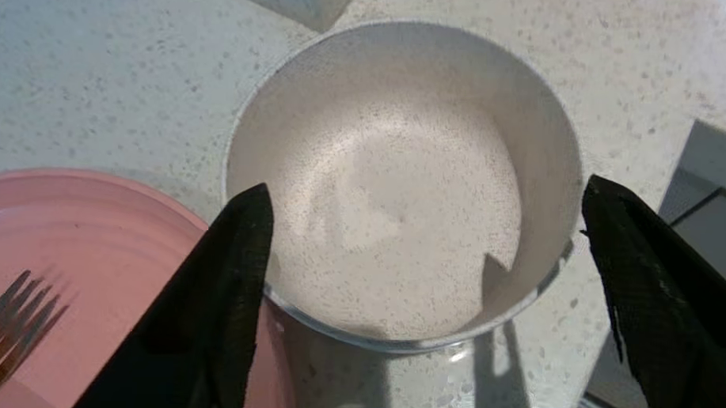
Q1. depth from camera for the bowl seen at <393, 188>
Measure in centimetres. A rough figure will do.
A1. The camera is 22 cm from the bowl seen at <393, 188>.

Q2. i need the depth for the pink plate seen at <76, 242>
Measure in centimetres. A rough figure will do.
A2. The pink plate seen at <76, 242> sits about 21 cm away.

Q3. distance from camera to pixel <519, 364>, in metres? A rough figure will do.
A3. 0.19 m.

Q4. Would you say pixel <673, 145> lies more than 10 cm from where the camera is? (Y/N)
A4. Y

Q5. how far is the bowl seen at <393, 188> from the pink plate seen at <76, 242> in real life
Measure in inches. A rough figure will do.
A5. About 5 in apart.

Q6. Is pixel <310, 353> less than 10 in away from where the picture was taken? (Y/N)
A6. Y

